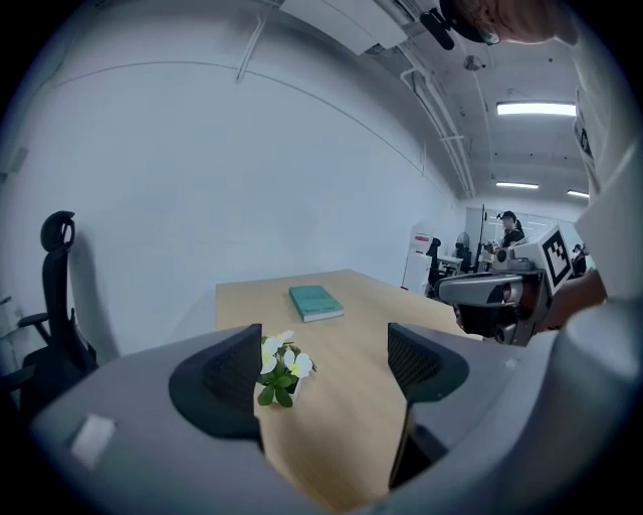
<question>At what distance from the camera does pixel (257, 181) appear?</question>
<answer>around 77.8 cm</answer>
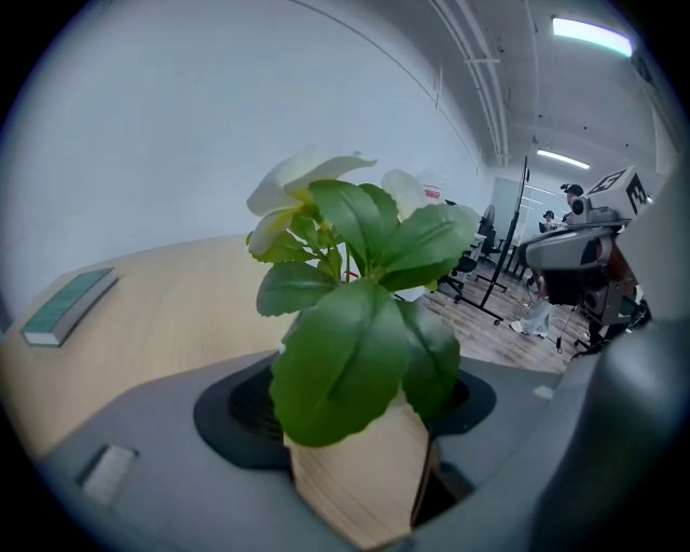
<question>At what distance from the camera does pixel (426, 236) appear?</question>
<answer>around 8.1 cm</answer>
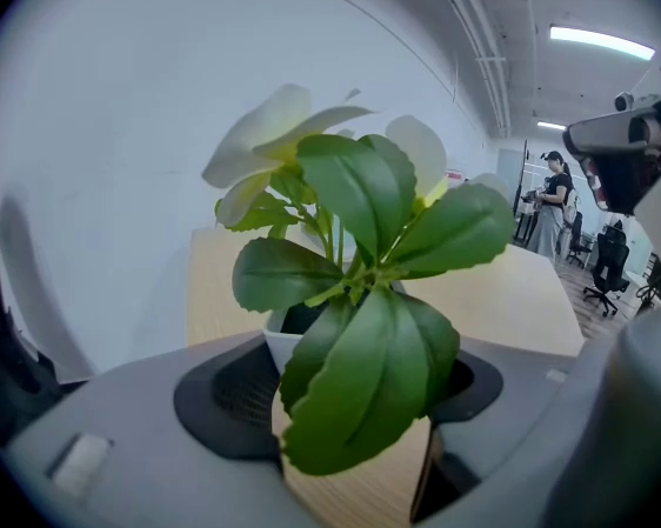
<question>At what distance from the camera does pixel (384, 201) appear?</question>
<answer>around 7.3 cm</answer>
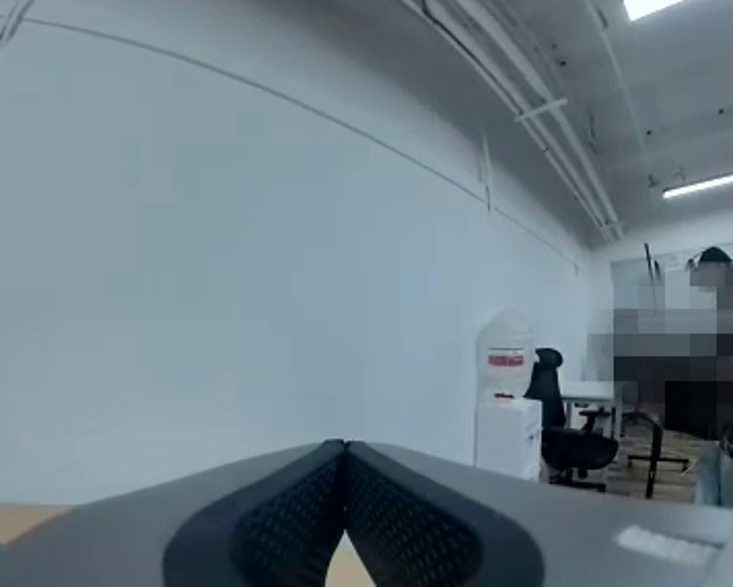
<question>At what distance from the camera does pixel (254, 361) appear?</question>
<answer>around 86.8 cm</answer>
